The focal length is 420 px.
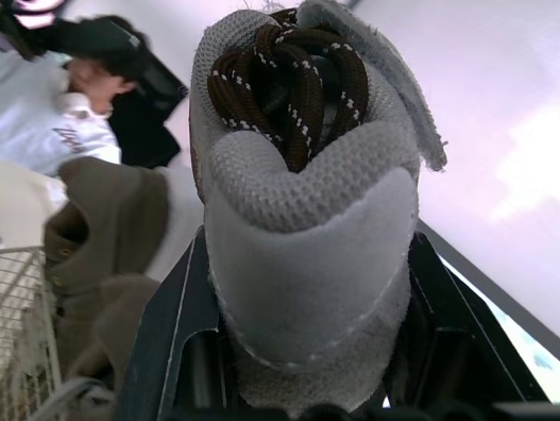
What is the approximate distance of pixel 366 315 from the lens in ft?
0.207

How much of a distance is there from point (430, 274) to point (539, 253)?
967 mm

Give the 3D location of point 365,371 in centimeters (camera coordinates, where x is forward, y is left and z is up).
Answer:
(7.0, -1.4, -2.7)

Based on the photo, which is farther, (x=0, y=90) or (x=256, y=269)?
(x=0, y=90)

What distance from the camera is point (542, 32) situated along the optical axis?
0.905 metres

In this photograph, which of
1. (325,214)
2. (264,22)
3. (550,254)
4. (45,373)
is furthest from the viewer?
(550,254)

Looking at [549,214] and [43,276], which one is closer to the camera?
[43,276]

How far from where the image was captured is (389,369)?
0.243ft

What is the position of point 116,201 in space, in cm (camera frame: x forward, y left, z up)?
(27.9, 11.2, 0.7)

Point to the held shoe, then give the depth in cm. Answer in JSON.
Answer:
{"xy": [305, 179], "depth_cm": 5.7}

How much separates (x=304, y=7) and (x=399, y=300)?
0.198ft

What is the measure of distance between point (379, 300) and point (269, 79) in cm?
4.3

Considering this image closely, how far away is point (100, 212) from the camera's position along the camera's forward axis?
27.5cm

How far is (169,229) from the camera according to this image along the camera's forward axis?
0.954ft

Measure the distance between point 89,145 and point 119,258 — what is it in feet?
3.118

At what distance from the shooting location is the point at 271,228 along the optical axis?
5.6 centimetres

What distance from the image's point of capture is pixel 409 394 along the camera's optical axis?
6.8 centimetres

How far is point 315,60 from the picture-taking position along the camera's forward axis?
0.247 ft
